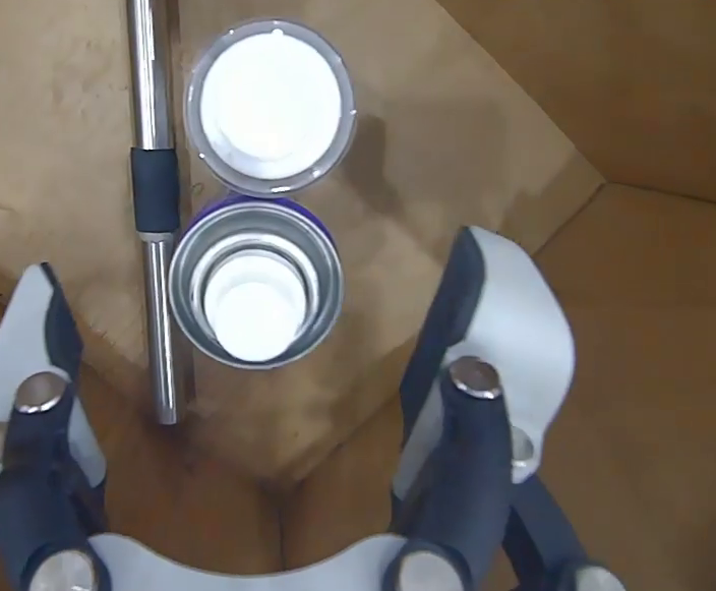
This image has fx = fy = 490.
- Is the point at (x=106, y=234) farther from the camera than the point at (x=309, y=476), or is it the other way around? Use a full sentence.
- Of the point at (x=106, y=234) and the point at (x=309, y=476), the one with the larger depth is the point at (x=309, y=476).
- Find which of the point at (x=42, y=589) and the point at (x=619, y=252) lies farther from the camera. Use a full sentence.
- As for the point at (x=42, y=589) and the point at (x=619, y=252), the farther away is the point at (x=619, y=252).
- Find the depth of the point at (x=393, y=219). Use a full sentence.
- The estimated depth of the point at (x=393, y=219) from the camera is 0.217 metres.
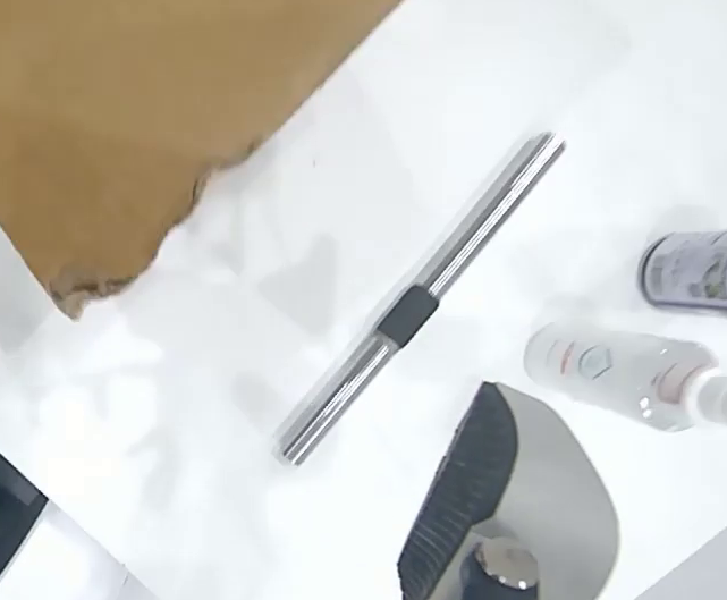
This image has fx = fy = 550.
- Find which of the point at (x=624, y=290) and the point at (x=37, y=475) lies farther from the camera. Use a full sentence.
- As for the point at (x=624, y=290) and the point at (x=37, y=475), the farther away is the point at (x=624, y=290).
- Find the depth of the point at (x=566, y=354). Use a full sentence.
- The estimated depth of the point at (x=566, y=354) from the camera is 0.319 metres.
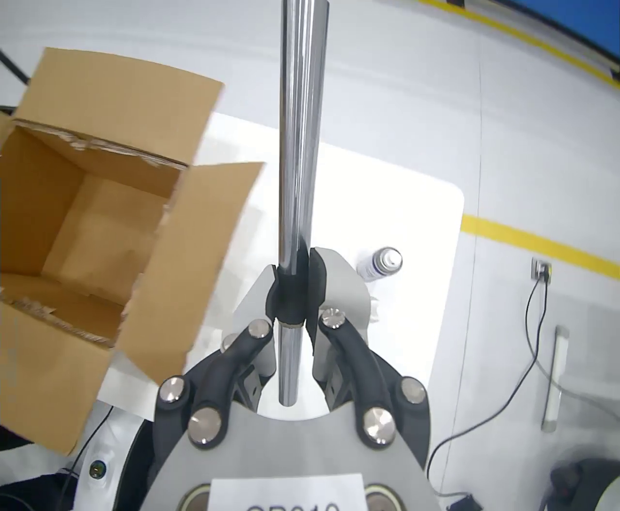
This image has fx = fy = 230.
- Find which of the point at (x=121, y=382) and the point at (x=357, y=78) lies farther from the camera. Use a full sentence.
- As for the point at (x=121, y=382) and the point at (x=357, y=78), the farther away is the point at (x=357, y=78).
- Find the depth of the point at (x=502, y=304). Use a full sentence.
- The estimated depth of the point at (x=502, y=304) from the camera is 1.028 metres.
